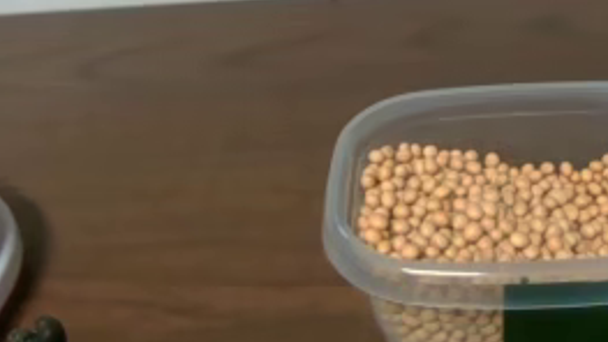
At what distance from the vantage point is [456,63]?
0.49 m

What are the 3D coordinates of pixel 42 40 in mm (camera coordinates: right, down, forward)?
(-197, -102, 610)

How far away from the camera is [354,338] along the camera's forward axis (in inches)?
12.61

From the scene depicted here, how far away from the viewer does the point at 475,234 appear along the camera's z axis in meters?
0.28

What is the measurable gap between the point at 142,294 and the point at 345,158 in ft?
0.41

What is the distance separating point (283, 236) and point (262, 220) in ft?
0.06

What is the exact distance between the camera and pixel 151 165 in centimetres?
44.9

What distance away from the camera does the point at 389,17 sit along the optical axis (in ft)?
1.86

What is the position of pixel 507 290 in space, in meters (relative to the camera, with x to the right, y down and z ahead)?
(0.065, 0.038, 0.236)

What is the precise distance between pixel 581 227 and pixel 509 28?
26.9 centimetres

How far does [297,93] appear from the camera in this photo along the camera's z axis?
493mm

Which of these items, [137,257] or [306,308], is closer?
[306,308]

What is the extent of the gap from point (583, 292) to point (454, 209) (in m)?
0.07

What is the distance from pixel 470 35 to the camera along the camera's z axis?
52.4 cm

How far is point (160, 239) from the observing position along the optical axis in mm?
393

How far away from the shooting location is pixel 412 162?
31.7 centimetres

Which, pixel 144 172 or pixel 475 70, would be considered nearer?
pixel 144 172

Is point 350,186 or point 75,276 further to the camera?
point 75,276

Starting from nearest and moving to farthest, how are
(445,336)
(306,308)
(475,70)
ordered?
1. (445,336)
2. (306,308)
3. (475,70)

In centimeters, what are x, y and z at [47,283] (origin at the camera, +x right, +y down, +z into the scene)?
(-11.7, 5.1, 38.1)

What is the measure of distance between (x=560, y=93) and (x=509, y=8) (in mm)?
262

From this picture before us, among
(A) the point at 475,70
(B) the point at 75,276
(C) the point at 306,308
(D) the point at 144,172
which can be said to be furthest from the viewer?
(A) the point at 475,70

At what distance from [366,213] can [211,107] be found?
0.23 meters
